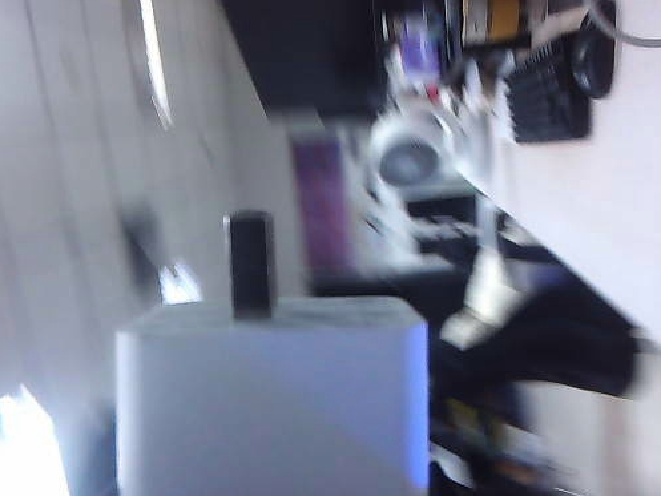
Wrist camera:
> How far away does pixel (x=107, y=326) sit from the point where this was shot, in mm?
3811
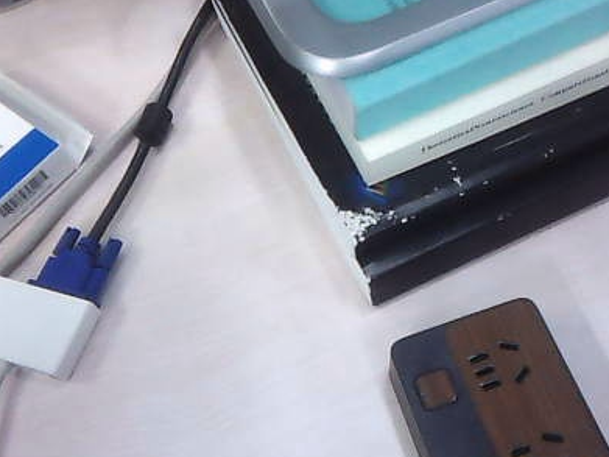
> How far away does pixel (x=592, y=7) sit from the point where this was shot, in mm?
308
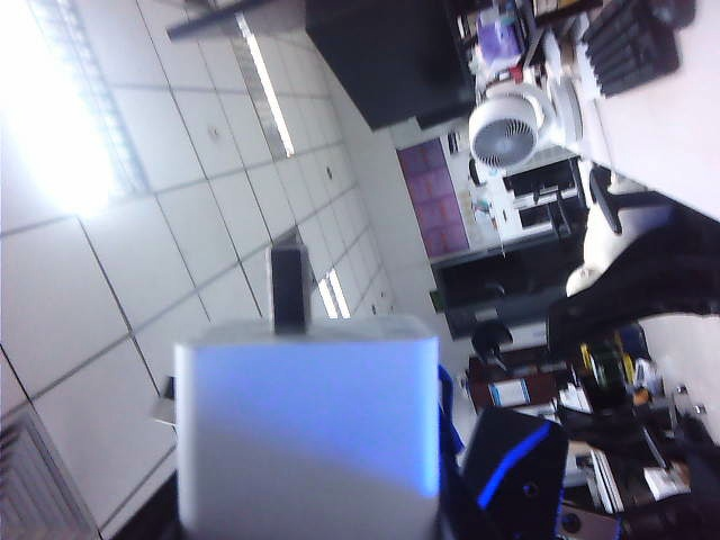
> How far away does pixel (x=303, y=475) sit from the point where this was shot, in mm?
87
